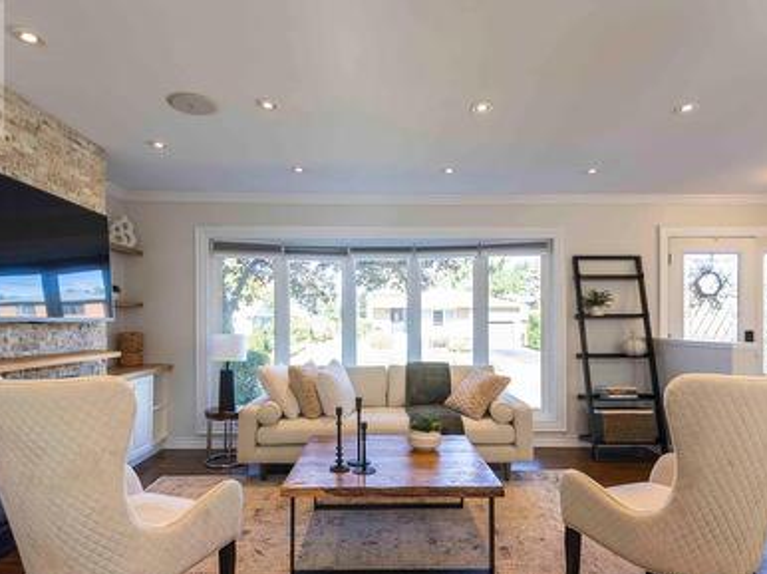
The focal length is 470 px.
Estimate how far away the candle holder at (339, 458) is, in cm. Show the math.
Edge pixels: (339, 406), (339, 473)
True size ≈ 36.3 cm
Size in the image = 473 − 406 = 67 px
Distance = focal length × true size / size in the image = 470 × 36.3 / 67 = 254.6 cm
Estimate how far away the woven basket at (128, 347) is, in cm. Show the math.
Edge pixels: (130, 330), (130, 367)
True size ≈ 34.1 cm
Size in the image = 367 − 330 = 37 px
Distance = focal length × true size / size in the image = 470 × 34.1 / 37 = 433.2 cm
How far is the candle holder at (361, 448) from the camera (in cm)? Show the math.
Edge pixels: (359, 422), (368, 474)
True size ≈ 29.2 cm
Size in the image = √((368 − 359)² + (474 − 422)²) = 53 px
Distance = focal length × true size / size in the image = 470 × 29.2 / 53 = 258.9 cm
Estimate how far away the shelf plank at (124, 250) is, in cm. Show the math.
Edge pixels: (110, 247), (143, 252)
True size ≈ 30.4 cm
Size in the image = √((143 − 110)² + (252 − 247)²) = 33 px
Distance = focal length × true size / size in the image = 470 × 30.4 / 33 = 433.0 cm
